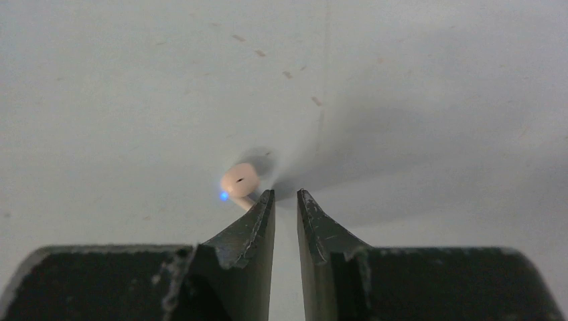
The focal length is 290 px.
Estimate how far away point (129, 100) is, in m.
0.119
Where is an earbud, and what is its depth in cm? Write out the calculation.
Location: (239, 180)
Edges: (230, 198), (255, 172)
Size in pixels = sqrt((255 - 230)**2 + (198 - 172)**2) = 36 px
Actual size ~ 1.8 cm
Depth = focal length * actual size / size in pixels = 290 * 1.8 / 36 = 14.5 cm
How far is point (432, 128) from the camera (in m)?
0.163
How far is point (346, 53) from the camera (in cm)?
13.5
